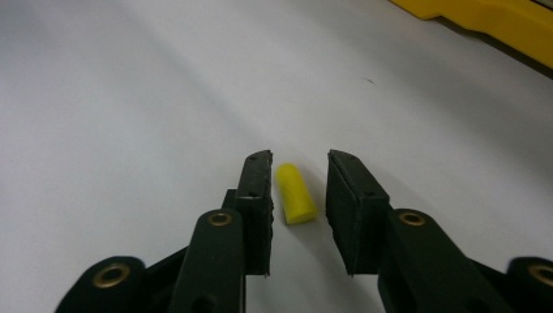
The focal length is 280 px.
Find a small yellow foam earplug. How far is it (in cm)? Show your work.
Pixel: (295, 194)
Endpoints: (289, 163), (302, 222)
Span in the image = √((302 - 289)² + (222 - 163)²) = 60 px
Real span ≈ 2.4 cm
Depth = focal length × real span / span in the image = 280 × 2.4 / 60 = 11.2 cm
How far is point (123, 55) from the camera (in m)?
0.158
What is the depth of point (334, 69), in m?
0.146
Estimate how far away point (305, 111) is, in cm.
13.5
